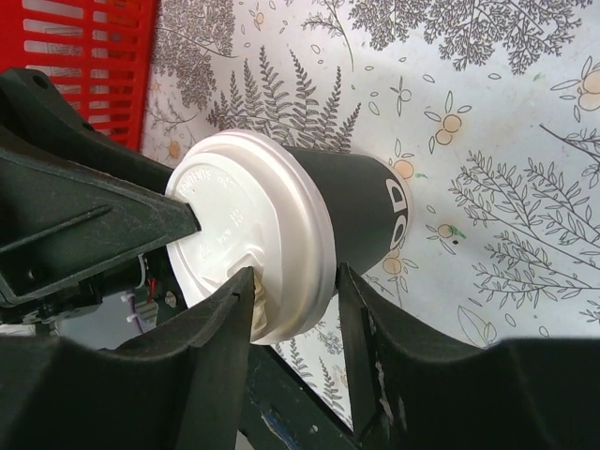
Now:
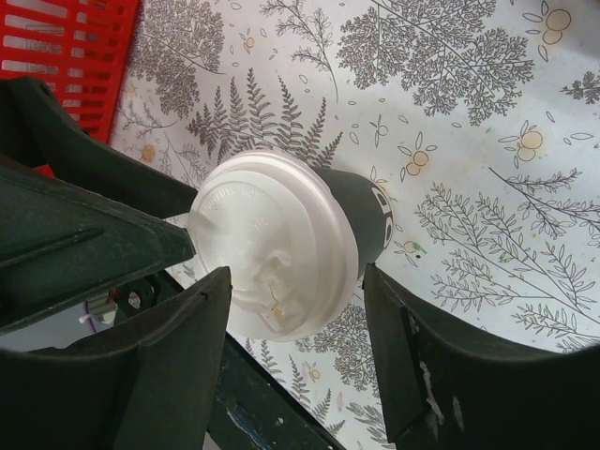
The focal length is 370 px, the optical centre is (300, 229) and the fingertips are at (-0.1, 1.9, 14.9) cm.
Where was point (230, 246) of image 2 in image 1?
[208, 236]
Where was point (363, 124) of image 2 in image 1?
[383, 90]
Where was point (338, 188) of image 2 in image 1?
[329, 171]
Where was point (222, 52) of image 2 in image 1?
[234, 34]
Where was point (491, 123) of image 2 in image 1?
[540, 67]
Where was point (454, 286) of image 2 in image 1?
[502, 276]
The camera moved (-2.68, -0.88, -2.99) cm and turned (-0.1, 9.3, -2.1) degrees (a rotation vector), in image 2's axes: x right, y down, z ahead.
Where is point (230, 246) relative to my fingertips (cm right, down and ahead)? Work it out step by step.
In image 1: (208, 236)
Lens distortion: small
Without the rotation = (208, 236) rotated by (0.1, -9.3, 2.1) degrees = (141, 231)
Disparity in x = 141 - 230 = -89 px
Pixels from centre = 141 - 300 = -159 px
Depth = (focal length · move right - pixels from centre · move ahead) / disparity = (370 · (-2.68) - (-159) · (-2.99)) / (-89) = (-991.6 - 475.41) / (-89) = -1467.01 / (-89) = 16.5 cm
Right of the camera = (x - centre x) · depth / focal length = (230 - 300) · 16.5 / 370 = -3.1 cm
Down from the camera = (y - centre y) · depth / focal length = (246 - 229) · 16.5 / 370 = 0.8 cm
Offset = (right, down, depth) - fingertips = (-3.1, 0.8, 16.5) - (-0.1, 1.9, 14.9) = (-3.0, -1.1, 1.6) cm
Between the fingers? no
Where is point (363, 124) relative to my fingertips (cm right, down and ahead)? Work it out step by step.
In image 1: (383, 90)
Lens distortion: small
Without the rotation = (383, 90) rotated by (0.1, -9.3, 2.1) degrees = (327, 95)
Disparity in x = 327 - 363 = -36 px
Pixels from centre = 327 - 300 = 27 px
Depth = (focal length · move right - pixels from centre · move ahead) / disparity = (370 · (-2.68) - 27 · (-2.99)) / (-36) = (-991.6 - (-80.73)) / (-36) = -910.87 / (-36) = 25.3 cm
Right of the camera = (x - centre x) · depth / focal length = (363 - 300) · 25.3 / 370 = 4.3 cm
Down from the camera = (y - centre y) · depth / focal length = (124 - 229) · 25.3 / 370 = -7.2 cm
Offset = (right, down, depth) - fingertips = (4.3, -7.2, 25.3) - (-0.1, 1.9, 14.9) = (4.4, -9.1, 10.4) cm
Between the fingers? no
